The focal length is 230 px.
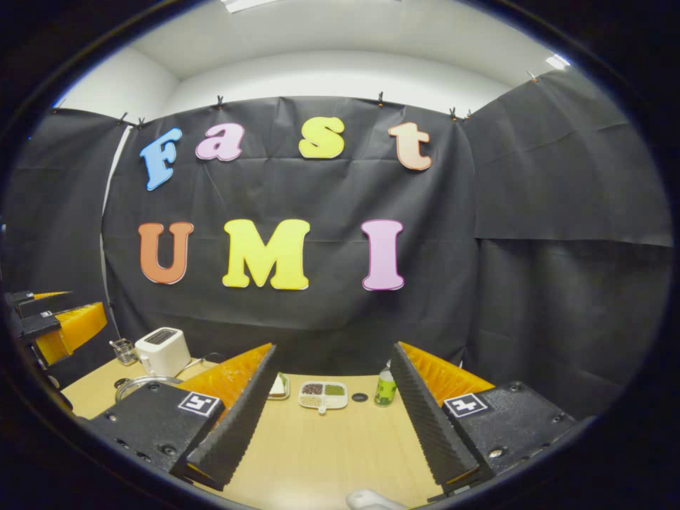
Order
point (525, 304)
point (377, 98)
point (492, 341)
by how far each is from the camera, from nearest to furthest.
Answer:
point (525, 304) → point (492, 341) → point (377, 98)

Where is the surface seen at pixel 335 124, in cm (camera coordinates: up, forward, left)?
(68.6, 88.9, 1.6)

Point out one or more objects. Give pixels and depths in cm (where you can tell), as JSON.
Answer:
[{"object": "small glass", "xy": [123, 350]}, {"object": "white toaster", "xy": [162, 351], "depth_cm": 52.8}]

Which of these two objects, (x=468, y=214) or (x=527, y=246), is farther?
(x=468, y=214)

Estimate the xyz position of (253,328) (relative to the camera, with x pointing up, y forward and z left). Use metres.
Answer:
(-0.344, 0.847, 0.359)

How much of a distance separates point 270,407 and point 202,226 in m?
0.821

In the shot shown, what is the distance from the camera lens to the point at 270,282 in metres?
0.863

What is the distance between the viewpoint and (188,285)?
2.655ft

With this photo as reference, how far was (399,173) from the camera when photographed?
903mm

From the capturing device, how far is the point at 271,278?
868 mm

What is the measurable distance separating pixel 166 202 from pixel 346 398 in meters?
1.143

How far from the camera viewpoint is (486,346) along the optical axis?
0.771 metres

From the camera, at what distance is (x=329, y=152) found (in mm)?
890

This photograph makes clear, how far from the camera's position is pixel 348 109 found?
2.922 feet

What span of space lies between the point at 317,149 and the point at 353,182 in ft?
0.783

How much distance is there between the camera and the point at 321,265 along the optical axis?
88.2 cm

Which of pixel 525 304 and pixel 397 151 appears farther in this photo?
pixel 397 151

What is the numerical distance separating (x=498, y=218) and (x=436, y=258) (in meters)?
0.346
